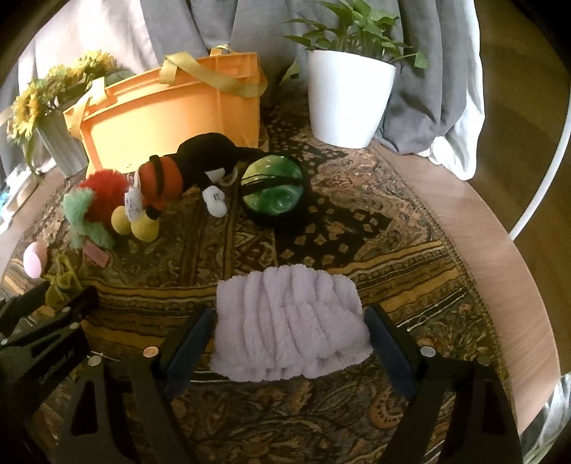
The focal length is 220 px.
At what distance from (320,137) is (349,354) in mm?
331

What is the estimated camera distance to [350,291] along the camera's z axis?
4.73 inches

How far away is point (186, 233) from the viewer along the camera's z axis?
7.28 inches

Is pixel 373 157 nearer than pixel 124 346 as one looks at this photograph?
No

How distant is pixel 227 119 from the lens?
22.2 cm

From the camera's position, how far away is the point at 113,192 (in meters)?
0.161

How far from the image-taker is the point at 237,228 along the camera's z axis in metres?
0.192

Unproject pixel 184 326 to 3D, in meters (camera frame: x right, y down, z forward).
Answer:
(-0.046, 0.036, 0.085)

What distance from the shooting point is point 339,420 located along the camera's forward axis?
0.096 metres

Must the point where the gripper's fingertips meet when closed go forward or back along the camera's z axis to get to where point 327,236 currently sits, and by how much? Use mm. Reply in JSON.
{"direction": "forward", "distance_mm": 62}

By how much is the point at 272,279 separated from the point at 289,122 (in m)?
0.368

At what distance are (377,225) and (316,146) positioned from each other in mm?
183

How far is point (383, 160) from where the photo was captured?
12.08 inches

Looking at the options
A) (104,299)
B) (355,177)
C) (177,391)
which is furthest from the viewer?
(355,177)

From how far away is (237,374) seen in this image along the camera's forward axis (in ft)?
0.313

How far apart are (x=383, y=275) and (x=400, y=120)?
32.2 cm

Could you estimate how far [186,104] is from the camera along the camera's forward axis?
201 mm

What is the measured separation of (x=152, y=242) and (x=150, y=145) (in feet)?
0.527

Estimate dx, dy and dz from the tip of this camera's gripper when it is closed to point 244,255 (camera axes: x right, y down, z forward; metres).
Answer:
(-0.037, -0.028, 0.043)

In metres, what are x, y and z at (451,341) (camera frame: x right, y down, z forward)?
(0.126, 0.074, 0.124)

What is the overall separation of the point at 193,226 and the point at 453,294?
247 mm

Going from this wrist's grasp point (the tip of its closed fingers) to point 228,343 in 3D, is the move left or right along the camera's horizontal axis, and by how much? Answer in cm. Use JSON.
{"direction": "left", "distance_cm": 3.1}

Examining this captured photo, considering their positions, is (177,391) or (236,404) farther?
(236,404)

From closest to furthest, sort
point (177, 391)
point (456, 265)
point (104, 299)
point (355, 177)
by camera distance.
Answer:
1. point (177, 391)
2. point (104, 299)
3. point (456, 265)
4. point (355, 177)

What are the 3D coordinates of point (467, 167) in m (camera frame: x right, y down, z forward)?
(0.343, -0.149, 0.300)

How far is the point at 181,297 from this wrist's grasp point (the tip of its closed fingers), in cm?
8.1

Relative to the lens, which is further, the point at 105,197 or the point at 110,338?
the point at 105,197
